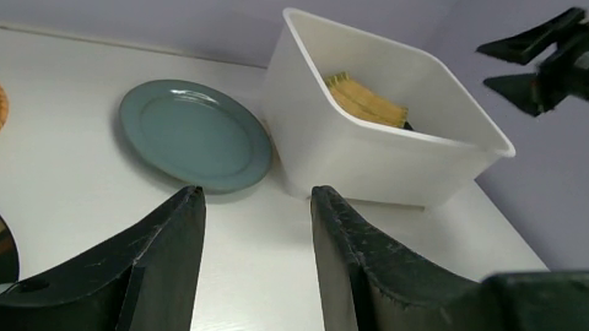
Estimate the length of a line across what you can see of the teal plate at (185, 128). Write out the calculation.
Real size ≈ 21.8 cm
Edge pixels: (124, 98), (268, 170)
Apparent size = √((268 − 124)² + (170 − 98)²) = 161 px
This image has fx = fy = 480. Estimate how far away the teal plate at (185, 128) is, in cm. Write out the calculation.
Depth = focal length × real size / apparent size = 480 × 21.8 / 161 = 65.0 cm
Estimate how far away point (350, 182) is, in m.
0.655
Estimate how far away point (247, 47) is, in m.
0.899
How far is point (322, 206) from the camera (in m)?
0.122
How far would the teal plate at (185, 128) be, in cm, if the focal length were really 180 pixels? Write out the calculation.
Depth = focal length × real size / apparent size = 180 × 21.8 / 161 = 24.4 cm
